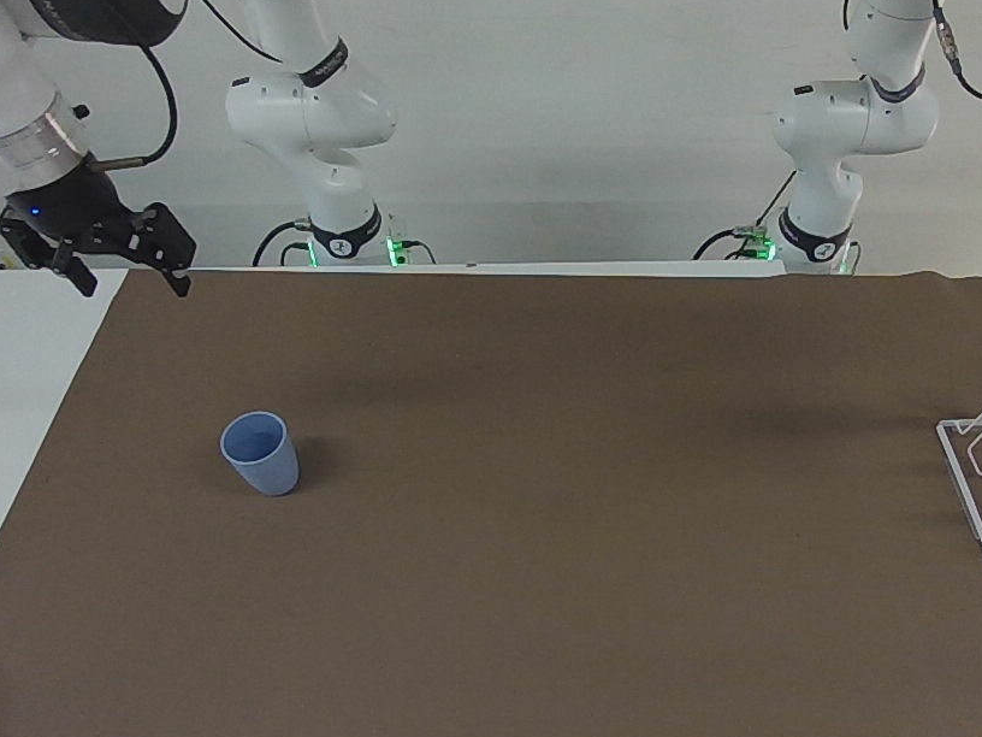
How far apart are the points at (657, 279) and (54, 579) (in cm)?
95.2
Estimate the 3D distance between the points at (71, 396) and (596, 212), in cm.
127.3
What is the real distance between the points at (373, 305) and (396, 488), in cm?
35.1
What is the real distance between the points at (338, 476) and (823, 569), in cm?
65.2
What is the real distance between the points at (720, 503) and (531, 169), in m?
1.135
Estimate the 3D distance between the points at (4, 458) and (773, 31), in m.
1.573
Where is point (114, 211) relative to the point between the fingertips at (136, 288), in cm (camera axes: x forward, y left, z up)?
-9.8, -3.9, 4.9
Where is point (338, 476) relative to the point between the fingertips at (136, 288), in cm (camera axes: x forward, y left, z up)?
28.0, -11.1, -20.7
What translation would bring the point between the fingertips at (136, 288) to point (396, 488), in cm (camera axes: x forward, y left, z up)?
26.6, -19.3, -22.2
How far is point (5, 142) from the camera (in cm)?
52.6
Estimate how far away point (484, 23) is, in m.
1.520
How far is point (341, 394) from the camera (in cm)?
108.6
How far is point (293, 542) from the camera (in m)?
0.950
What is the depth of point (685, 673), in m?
0.863
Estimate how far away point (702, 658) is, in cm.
87.6
